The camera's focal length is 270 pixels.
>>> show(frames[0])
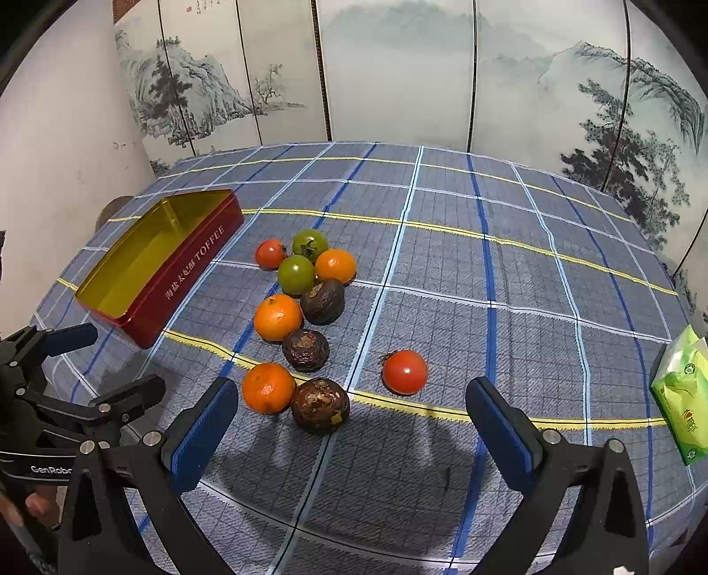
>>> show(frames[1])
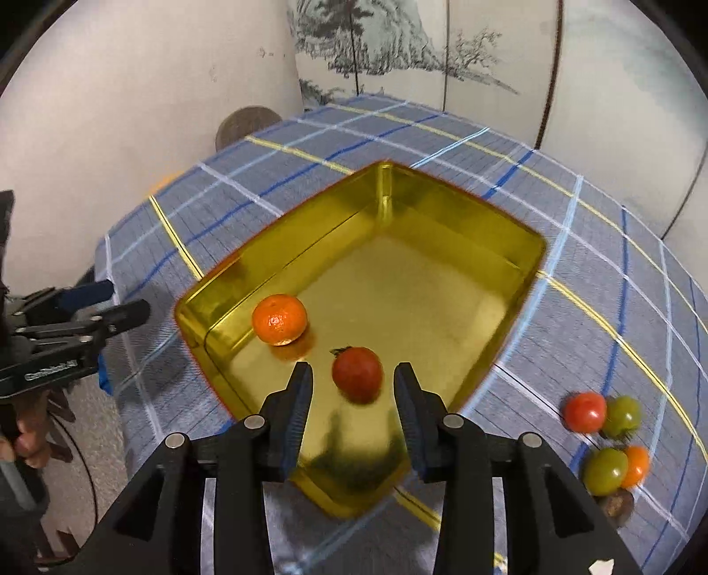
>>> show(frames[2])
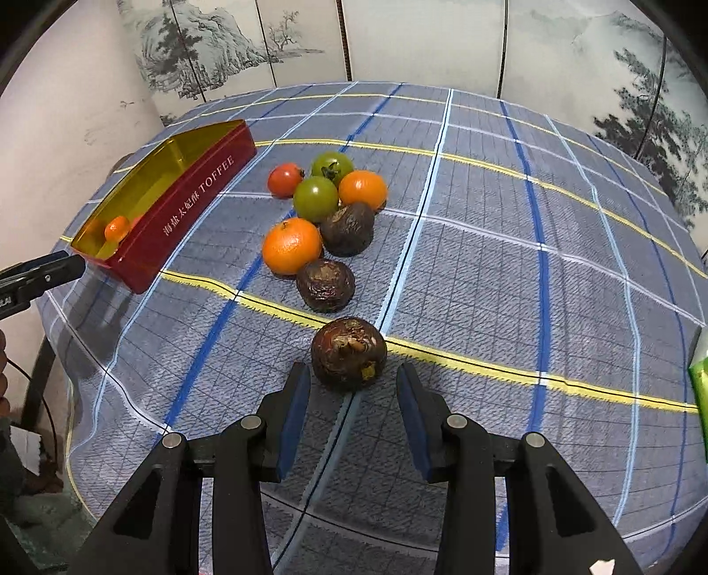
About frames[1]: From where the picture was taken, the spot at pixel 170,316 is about 21.6 cm away.
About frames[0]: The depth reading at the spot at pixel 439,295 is 24.4 cm.
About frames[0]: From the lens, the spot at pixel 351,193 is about 38.4 cm away.
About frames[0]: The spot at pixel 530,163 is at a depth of 66.1 cm.
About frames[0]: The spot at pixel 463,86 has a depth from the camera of 59.1 cm.
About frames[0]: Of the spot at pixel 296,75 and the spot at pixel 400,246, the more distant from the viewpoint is the spot at pixel 296,75.
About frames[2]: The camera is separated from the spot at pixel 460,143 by 26.8 cm.
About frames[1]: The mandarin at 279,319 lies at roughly 17.1 cm from the camera.
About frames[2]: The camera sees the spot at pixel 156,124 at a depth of 119.9 cm.
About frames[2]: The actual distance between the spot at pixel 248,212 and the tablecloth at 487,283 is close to 21.0 cm.
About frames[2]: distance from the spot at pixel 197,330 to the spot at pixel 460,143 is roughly 33.4 cm
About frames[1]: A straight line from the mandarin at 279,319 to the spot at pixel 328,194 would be 11.5 cm long.
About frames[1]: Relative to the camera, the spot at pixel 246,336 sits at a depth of 19.8 cm.
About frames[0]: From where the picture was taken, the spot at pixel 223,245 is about 32.6 cm away.
